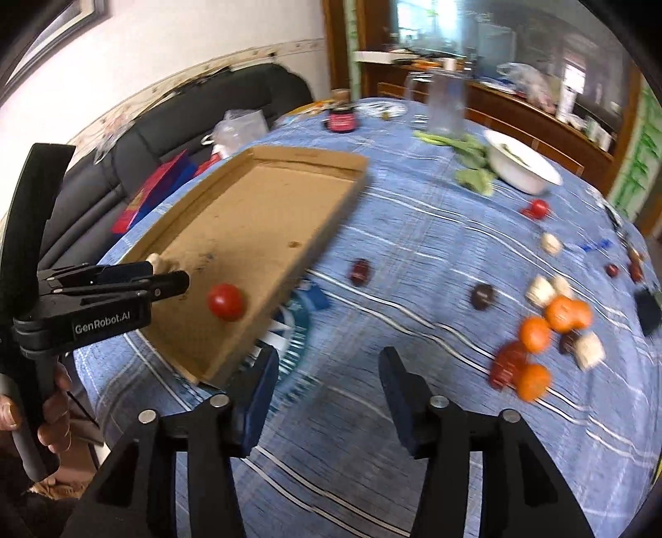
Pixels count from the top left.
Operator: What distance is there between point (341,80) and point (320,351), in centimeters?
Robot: Around 160.6 cm
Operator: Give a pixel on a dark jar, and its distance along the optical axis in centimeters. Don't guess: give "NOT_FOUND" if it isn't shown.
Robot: (343,120), 41.3 cm
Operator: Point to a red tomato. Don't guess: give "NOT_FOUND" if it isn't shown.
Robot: (225,301)
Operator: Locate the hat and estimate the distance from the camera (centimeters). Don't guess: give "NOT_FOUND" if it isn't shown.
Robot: NOT_FOUND
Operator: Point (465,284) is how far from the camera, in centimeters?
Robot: Around 21.7 cm
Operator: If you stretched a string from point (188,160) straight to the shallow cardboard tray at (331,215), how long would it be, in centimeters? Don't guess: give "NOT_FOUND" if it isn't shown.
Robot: Around 73.6 cm
